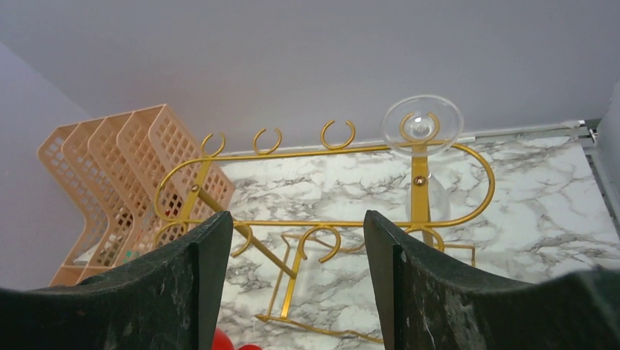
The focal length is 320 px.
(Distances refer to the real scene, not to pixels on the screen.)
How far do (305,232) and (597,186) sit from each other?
0.500m

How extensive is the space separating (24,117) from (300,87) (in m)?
0.662

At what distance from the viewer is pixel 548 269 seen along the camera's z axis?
0.480 metres

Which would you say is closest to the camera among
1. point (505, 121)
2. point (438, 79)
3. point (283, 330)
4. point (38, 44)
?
point (283, 330)

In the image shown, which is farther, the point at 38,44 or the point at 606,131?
the point at 38,44

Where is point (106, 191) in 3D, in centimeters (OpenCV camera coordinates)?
(-48.9, 3.9, 77.1)

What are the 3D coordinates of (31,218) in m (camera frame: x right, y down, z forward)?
(-0.658, 0.104, 0.755)

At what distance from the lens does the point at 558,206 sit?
531 millimetres

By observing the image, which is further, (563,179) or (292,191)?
(292,191)

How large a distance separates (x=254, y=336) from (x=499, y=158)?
567 mm

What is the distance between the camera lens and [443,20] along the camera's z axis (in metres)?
0.518

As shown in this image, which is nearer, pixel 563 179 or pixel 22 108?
pixel 563 179

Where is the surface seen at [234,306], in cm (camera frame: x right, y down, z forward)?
(-14.5, 25.2, 61.5)

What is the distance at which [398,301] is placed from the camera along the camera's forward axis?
92 millimetres

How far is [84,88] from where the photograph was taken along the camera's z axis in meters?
0.810

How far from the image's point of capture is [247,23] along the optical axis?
58.3 cm

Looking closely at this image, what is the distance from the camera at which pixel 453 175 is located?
635 mm

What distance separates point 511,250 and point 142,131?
71.5cm

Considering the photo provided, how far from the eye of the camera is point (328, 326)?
0.535 metres

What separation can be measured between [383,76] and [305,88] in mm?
164

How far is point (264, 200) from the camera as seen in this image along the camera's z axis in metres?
0.759

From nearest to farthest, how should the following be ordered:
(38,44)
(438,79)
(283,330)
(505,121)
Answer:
1. (283,330)
2. (438,79)
3. (505,121)
4. (38,44)

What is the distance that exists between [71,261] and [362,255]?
25.67 inches
